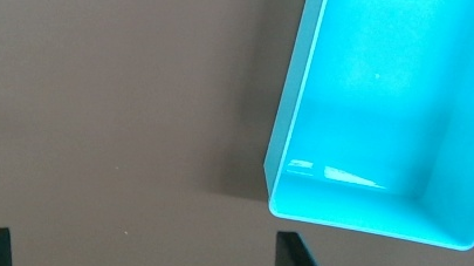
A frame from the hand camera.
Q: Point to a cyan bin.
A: <292, 111>
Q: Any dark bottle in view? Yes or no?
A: no
